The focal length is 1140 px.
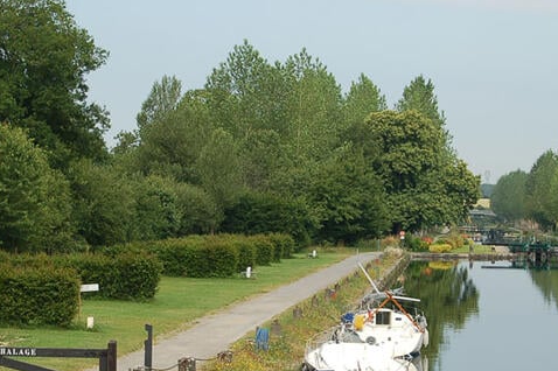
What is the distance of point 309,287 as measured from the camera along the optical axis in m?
50.5

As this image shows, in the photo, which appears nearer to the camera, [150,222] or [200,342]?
[200,342]

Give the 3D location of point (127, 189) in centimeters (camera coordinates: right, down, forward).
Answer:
(-819, 22, 6171)

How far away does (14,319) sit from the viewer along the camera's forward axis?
30.9 meters

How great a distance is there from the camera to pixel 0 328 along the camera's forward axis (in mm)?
30300

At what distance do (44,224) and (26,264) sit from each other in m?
13.5

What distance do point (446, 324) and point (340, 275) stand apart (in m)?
12.1

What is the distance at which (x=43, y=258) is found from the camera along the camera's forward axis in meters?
35.2

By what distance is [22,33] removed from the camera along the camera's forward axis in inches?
2261

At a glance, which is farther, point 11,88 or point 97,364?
point 11,88

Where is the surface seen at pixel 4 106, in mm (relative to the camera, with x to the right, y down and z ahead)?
(-13263, -3799, 55103)

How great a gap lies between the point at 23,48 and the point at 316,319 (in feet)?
86.8

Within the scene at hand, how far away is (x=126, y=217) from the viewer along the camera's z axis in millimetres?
60281

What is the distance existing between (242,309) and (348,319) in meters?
4.19

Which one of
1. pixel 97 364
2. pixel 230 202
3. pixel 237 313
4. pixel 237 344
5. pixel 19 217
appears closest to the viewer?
pixel 97 364

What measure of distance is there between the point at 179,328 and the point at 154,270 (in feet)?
27.4

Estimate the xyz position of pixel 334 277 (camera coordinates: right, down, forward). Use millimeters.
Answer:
(2875, 4751, 58909)

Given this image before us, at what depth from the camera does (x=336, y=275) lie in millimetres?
60000

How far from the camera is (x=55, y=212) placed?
49522 millimetres

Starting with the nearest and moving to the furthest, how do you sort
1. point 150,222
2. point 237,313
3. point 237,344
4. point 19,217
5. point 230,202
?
point 237,344, point 237,313, point 19,217, point 150,222, point 230,202

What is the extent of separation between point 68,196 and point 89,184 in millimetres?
4732

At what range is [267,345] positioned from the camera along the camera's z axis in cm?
2841

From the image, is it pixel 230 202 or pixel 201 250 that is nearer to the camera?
pixel 201 250
